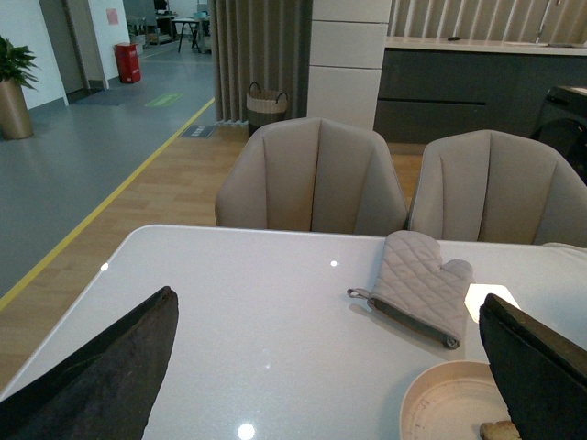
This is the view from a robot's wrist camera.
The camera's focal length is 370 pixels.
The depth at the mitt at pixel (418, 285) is fifty-nine centimetres.
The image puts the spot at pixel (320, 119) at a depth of eighty-nine centimetres.
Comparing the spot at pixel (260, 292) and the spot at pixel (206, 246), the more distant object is the spot at pixel (206, 246).
